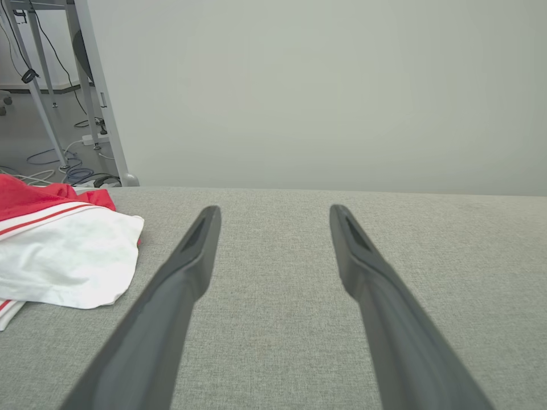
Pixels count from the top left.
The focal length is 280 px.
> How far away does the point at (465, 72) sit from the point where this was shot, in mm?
546 millimetres
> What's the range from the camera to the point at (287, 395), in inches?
8.1 inches
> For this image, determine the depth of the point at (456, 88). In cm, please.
56.3 centimetres
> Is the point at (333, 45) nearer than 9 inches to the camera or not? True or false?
false
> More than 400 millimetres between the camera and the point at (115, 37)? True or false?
true
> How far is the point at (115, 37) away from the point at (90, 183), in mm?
745 millimetres
